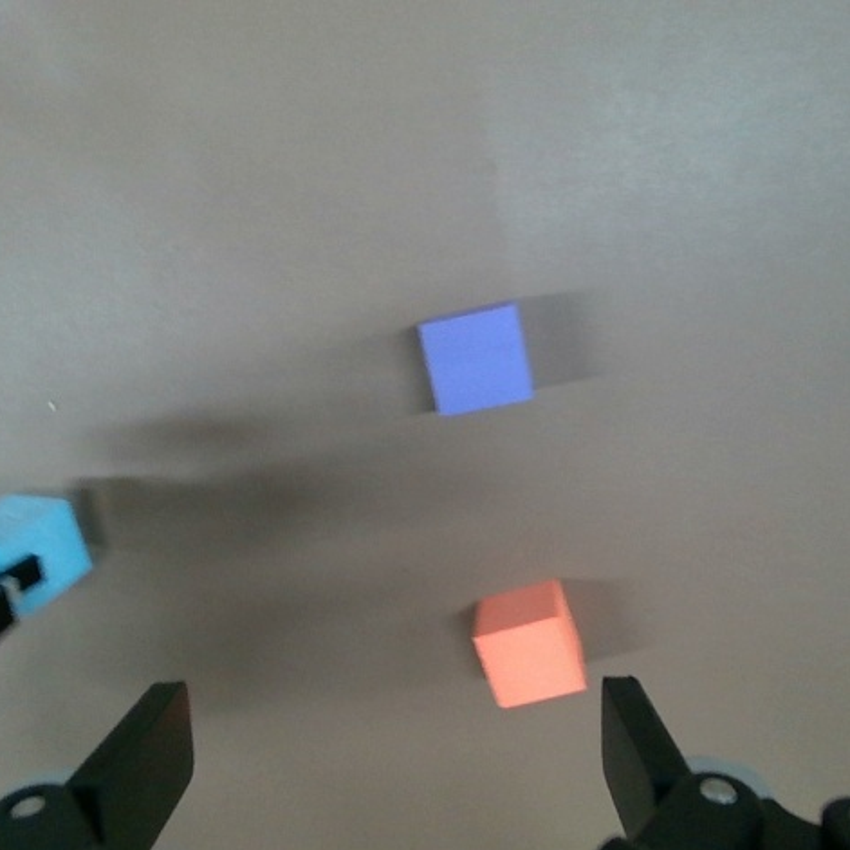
**Question:** After releasing the blue block located at x=18, y=527, which way in the camera image should the wrist move to get to the orange block located at x=529, y=648, right or left?
**Answer:** Right

**Question:** Which of right or left would make the claim 'the blue block located at x=18, y=527 isn't on the gripper's ___' a lie, judging by the camera view?
**Answer:** Left

